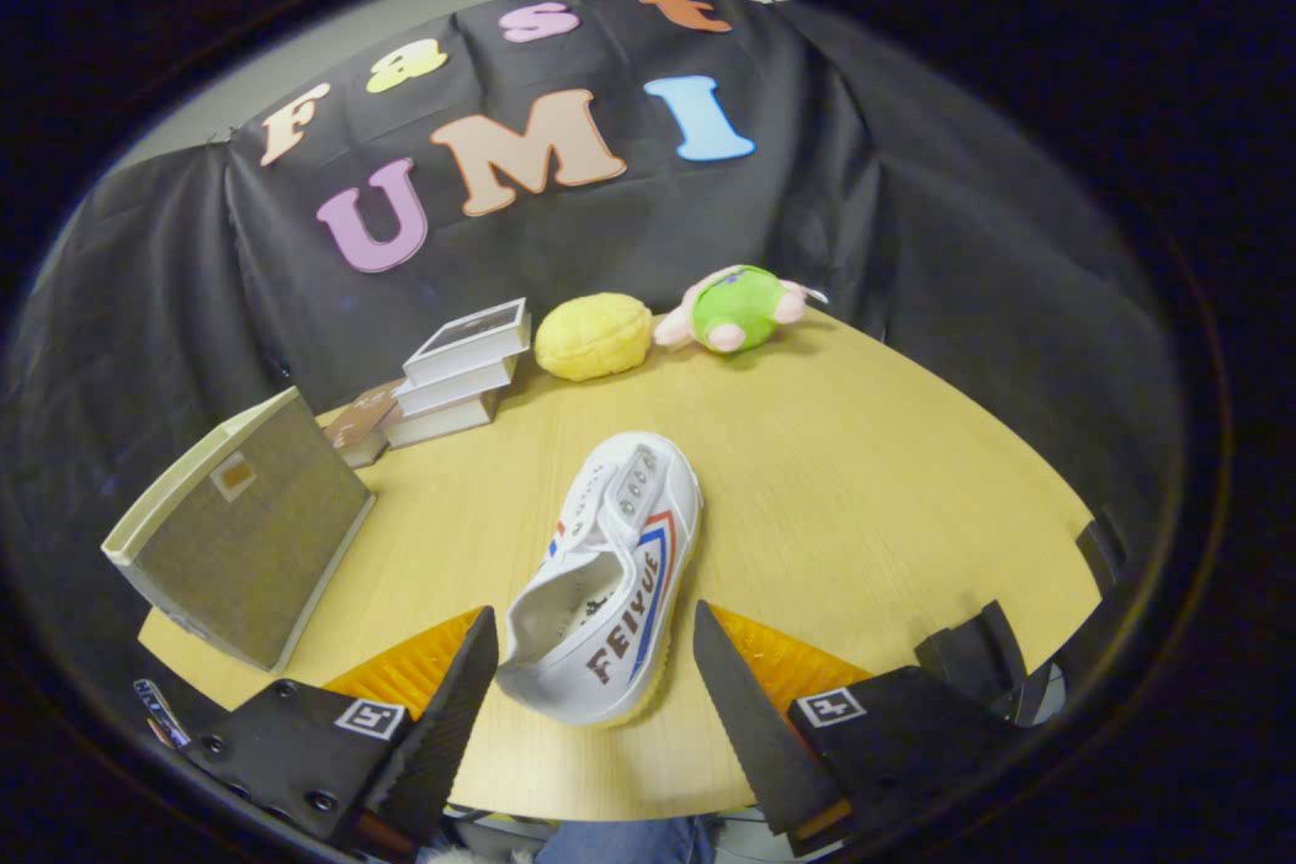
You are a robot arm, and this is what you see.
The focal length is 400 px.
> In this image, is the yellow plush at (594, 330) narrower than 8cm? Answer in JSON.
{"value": false}
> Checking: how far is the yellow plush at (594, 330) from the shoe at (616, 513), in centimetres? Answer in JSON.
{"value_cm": 36.5}
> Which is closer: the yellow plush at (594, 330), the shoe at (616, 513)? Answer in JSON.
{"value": "shoe"}
